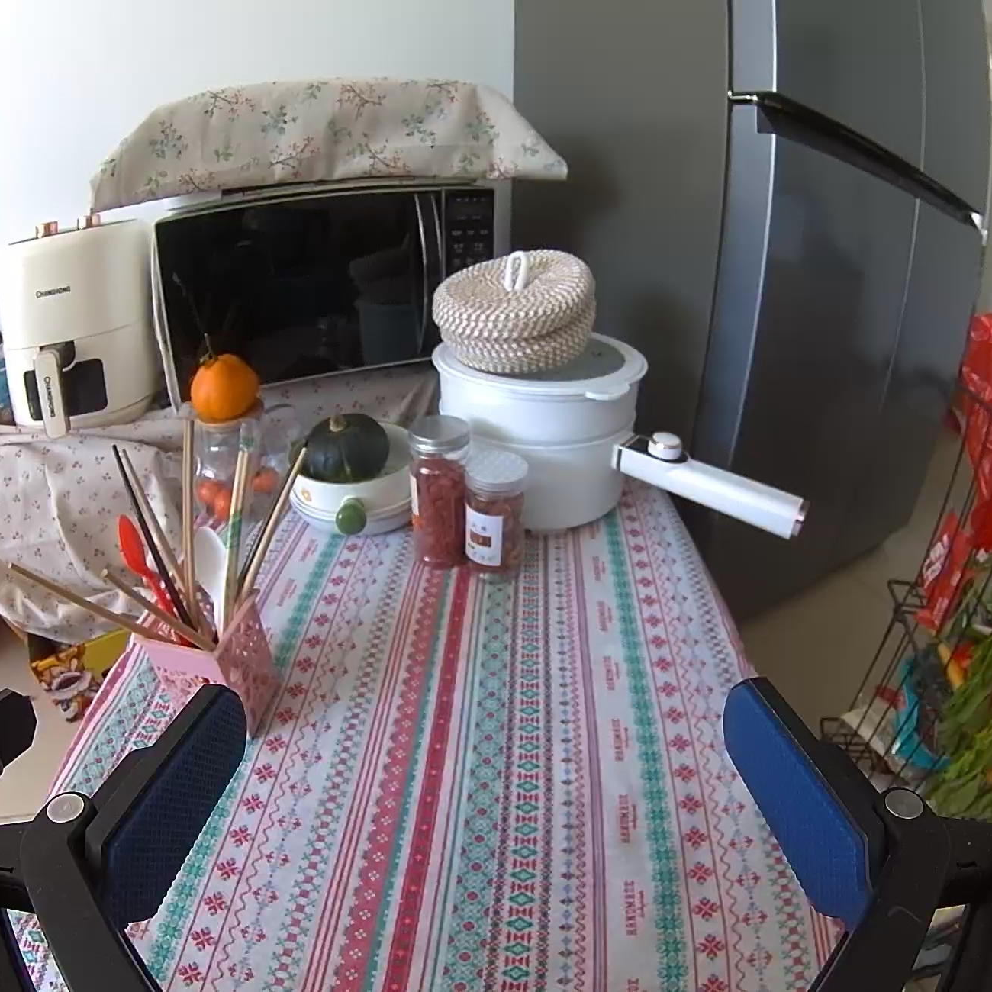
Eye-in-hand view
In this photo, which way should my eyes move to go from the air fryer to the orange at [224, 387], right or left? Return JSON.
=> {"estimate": "right"}
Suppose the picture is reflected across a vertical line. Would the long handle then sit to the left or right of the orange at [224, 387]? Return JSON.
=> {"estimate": "left"}
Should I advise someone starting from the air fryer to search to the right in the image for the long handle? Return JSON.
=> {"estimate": "yes"}
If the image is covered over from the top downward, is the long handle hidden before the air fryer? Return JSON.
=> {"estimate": "no"}
